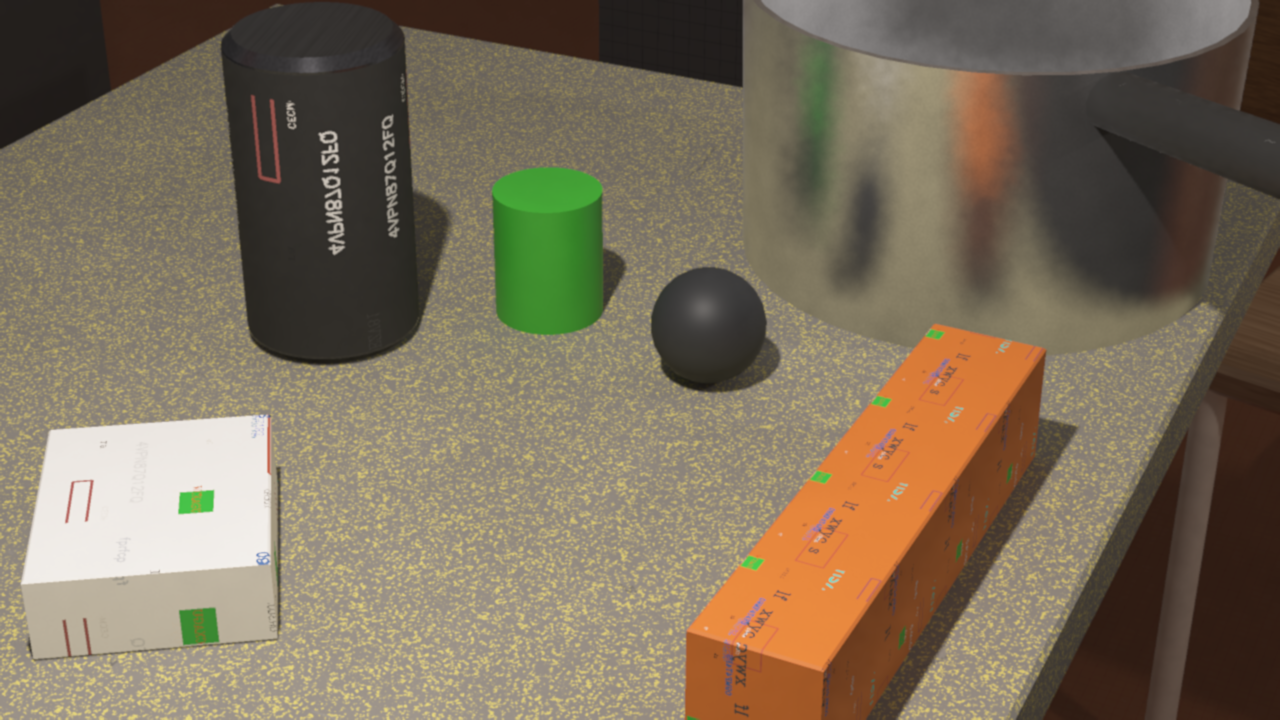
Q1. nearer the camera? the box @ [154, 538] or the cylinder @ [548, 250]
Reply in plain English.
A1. Checking the box @ [154, 538] against the cylinder @ [548, 250], the one with less depth is the box.

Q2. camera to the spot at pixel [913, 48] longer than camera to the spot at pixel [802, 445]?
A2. Yes

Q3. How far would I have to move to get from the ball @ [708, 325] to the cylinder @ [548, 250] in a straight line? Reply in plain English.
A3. The Euclidean distance from the ball @ [708, 325] to the cylinder @ [548, 250] measures 78 millimetres.

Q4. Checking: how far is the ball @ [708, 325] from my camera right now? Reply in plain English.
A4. The z-distance from the camera to the ball @ [708, 325] is 756 millimetres.

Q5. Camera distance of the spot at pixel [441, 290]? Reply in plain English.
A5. Relative to the camera, the spot at pixel [441, 290] sits at a depth of 848 millimetres.

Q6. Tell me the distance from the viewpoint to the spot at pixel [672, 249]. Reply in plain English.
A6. The distance between the camera and the spot at pixel [672, 249] comes out to 882 millimetres.

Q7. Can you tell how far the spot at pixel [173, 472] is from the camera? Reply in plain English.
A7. Judging by eye, the spot at pixel [173, 472] is 673 millimetres from the camera.

